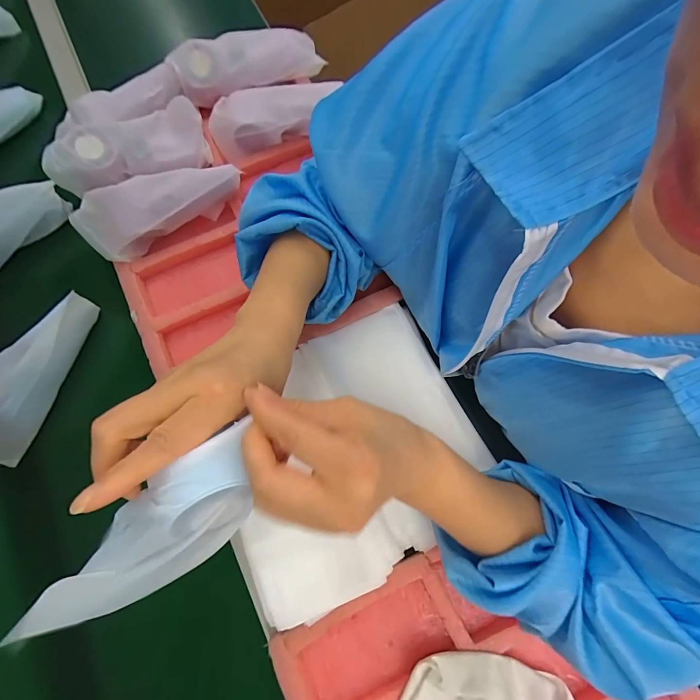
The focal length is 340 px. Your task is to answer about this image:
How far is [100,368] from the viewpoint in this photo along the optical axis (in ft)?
1.543

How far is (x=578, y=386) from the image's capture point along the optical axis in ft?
0.759

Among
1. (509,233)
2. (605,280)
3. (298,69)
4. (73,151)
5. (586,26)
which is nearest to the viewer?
(586,26)

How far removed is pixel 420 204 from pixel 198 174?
11.36 inches

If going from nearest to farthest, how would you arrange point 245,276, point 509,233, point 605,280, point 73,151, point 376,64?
point 605,280
point 509,233
point 376,64
point 245,276
point 73,151

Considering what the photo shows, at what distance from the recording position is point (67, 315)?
16.20 inches

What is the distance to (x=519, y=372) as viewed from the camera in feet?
0.909

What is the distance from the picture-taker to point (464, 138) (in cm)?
20.1

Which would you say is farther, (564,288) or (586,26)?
(564,288)

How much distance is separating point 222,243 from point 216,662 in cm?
86.0

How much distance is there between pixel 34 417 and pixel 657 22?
0.594 metres

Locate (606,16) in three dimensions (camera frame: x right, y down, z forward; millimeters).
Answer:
(115, -149, 154)

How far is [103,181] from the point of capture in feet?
1.395

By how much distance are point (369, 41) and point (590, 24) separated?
1013 mm

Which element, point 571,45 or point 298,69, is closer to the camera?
point 571,45

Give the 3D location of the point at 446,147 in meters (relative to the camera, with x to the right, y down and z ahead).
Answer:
(0.067, -0.141, 0.239)

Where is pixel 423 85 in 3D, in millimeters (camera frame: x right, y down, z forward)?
(50, -178, 232)

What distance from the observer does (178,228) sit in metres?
0.435

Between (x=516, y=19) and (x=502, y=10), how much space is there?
0.043ft

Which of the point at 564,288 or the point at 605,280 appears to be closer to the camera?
the point at 605,280

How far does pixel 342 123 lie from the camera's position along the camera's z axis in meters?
0.276

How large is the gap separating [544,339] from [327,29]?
2.993 feet

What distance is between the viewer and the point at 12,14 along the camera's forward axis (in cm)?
58.2
